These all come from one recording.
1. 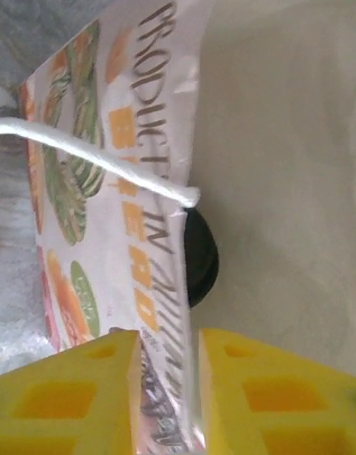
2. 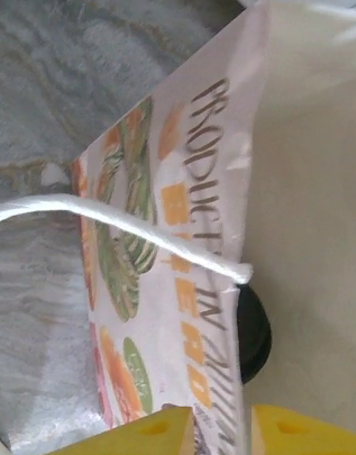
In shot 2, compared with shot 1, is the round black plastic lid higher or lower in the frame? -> lower
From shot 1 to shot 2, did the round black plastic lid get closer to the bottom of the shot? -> yes
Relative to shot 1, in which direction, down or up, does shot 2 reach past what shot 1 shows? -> up
